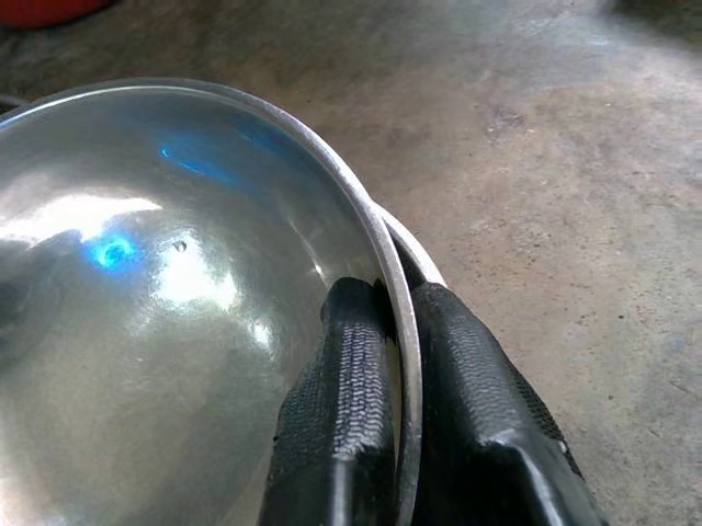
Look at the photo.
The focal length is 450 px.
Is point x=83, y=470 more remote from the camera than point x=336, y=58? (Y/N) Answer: N.
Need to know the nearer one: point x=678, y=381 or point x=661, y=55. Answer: Point x=678, y=381.
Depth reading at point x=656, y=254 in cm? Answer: 14 centimeters.
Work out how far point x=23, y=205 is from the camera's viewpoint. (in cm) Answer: 13 centimeters.
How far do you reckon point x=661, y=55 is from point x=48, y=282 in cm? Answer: 24 centimeters.
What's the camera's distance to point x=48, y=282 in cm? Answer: 13 centimeters.
